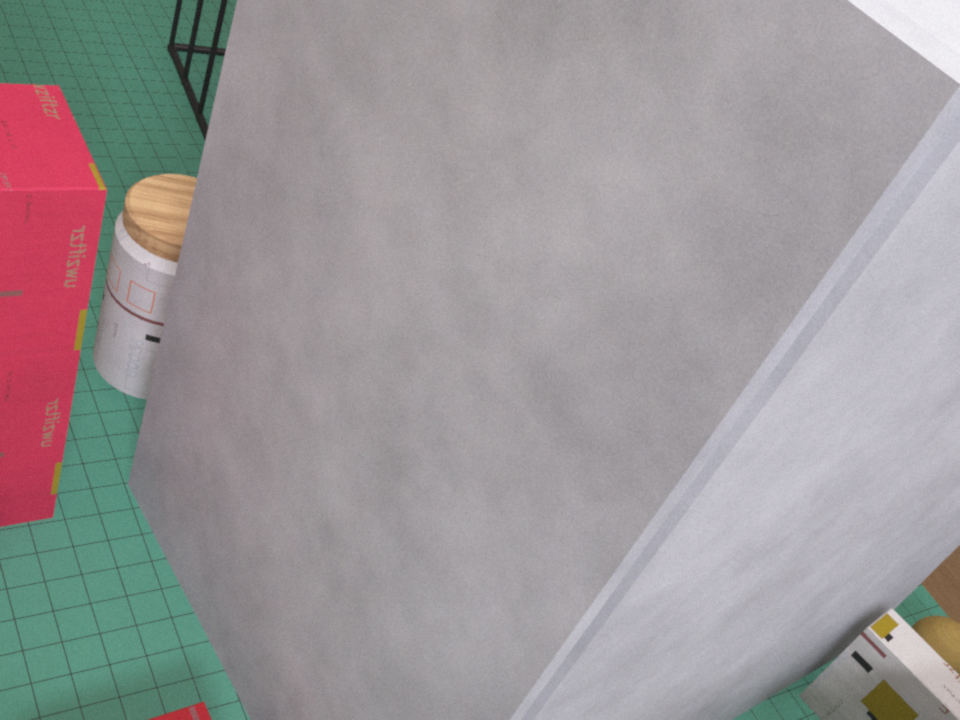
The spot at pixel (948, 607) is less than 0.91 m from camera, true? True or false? false
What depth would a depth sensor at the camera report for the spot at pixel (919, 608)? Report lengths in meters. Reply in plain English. Roughly 0.743 m.
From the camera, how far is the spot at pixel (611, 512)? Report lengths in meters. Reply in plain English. I'd estimate 0.303 m.
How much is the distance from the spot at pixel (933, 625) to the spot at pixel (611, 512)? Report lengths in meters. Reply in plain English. It comes to 0.468 m.
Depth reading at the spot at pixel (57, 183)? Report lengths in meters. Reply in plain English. Roughly 0.421 m.
